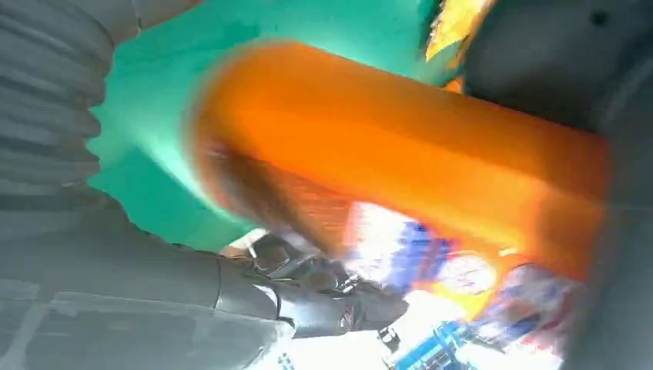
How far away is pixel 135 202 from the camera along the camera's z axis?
419 millimetres

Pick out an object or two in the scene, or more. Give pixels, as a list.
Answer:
- bottle (400,169)

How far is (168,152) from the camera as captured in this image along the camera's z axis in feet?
1.221

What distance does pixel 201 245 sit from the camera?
0.702m

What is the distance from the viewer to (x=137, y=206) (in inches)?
16.98

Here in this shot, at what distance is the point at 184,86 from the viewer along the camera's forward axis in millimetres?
303
